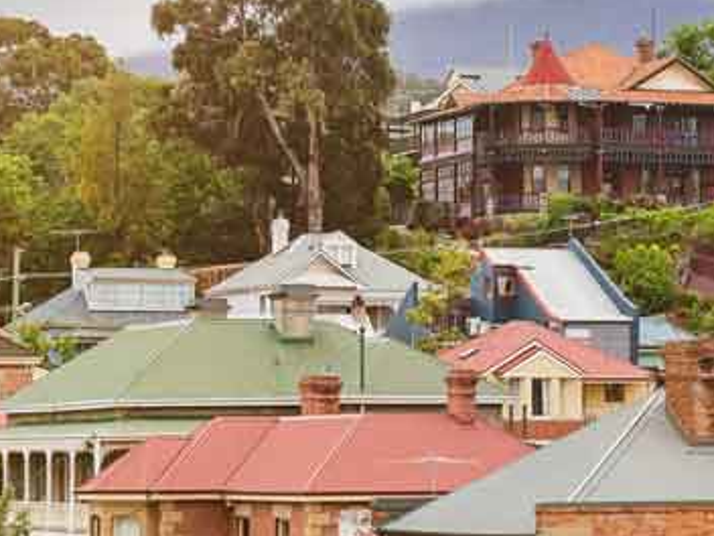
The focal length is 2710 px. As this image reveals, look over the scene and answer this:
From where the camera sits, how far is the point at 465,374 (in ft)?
219

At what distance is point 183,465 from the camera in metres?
66.5

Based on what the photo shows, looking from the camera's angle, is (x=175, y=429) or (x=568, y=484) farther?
(x=175, y=429)

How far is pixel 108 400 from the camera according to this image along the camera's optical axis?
245 ft

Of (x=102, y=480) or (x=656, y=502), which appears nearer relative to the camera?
(x=656, y=502)

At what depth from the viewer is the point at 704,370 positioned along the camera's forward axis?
5043 centimetres

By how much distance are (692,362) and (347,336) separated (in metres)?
28.6

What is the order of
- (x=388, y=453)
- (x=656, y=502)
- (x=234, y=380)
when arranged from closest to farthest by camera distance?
(x=656, y=502), (x=388, y=453), (x=234, y=380)

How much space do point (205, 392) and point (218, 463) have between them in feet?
26.5

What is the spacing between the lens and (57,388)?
79.4 m

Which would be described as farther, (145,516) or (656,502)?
(145,516)

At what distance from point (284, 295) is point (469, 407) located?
13.3 meters

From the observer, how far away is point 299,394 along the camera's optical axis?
7374 cm

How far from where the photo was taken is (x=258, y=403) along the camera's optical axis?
2925 inches

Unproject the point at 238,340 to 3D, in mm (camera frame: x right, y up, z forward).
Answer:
(-3339, -2029, 76508)

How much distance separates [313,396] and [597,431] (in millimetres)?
17642

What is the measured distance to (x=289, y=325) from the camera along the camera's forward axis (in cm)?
7720

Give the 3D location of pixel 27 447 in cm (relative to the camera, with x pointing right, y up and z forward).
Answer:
(-927, -505, 7668)

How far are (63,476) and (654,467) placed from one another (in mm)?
29964

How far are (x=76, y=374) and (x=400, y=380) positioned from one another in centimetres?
1028

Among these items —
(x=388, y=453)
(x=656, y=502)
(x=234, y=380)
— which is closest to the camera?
(x=656, y=502)

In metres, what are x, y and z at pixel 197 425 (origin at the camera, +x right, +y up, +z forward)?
(-4.28, -4.23, 73.17)

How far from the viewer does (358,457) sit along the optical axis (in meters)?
62.7
